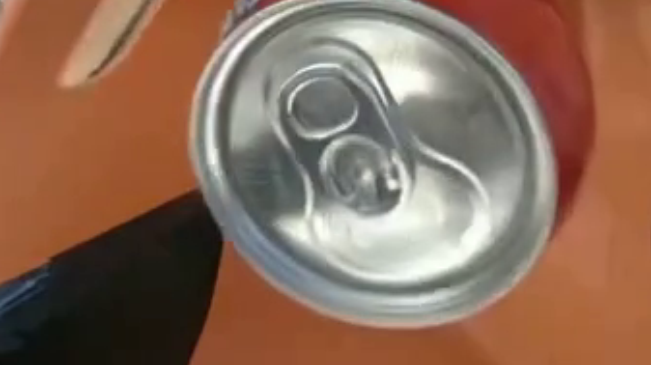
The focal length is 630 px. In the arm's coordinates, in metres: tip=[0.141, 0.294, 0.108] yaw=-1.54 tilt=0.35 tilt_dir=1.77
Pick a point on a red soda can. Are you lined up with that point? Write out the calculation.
Red soda can: pixel (396, 140)
Going straight down, the gripper lands at: (420, 225)
Offset right in the image: about -0.001 m
Offset up in the image: about 0.021 m
Image right, in the arm's axes = (cos(yaw), sin(yaw)) = (cos(-1.54), sin(-1.54)) = (0.031, -1.000)
Image up, in the arm's axes = (-sin(yaw), cos(yaw)) = (1.000, 0.031)
Move = offset right * image right + offset up * image up = -0.001 * (0.031, -1.000) + 0.021 * (1.000, 0.031) = (0.021, 0.002) m
Goal = tip + move = (0.141, 0.294) + (0.021, 0.002) = (0.162, 0.296) m
Length of the move = sqrt(0.021^2 + 0.002^2) = 0.021 m
Lined up (within 0.02 m)? 0.021 >= 0.02, so no
